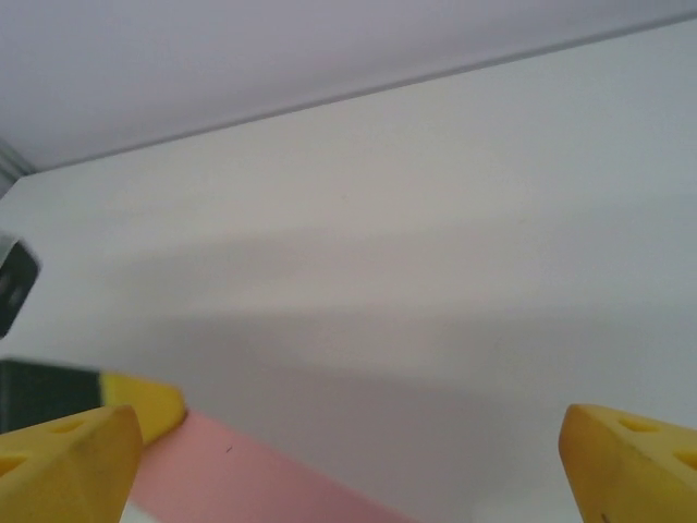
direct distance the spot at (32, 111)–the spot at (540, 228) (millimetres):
730
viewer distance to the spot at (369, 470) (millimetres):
242
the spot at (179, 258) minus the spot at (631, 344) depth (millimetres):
185
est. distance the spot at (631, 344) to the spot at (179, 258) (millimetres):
381
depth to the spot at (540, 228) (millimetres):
307
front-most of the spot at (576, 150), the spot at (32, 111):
spot at (576, 150)
